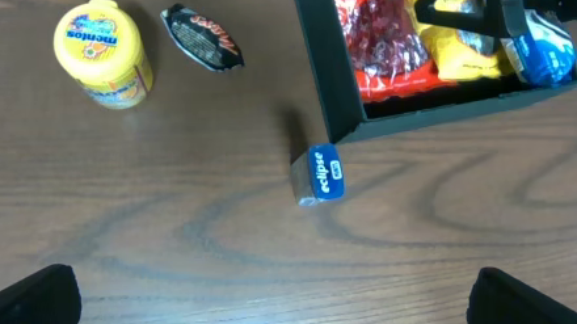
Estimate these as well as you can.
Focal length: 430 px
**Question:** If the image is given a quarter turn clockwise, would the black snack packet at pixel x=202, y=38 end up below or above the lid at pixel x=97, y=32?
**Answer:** below

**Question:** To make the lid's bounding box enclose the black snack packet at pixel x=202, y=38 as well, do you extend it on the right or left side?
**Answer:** right

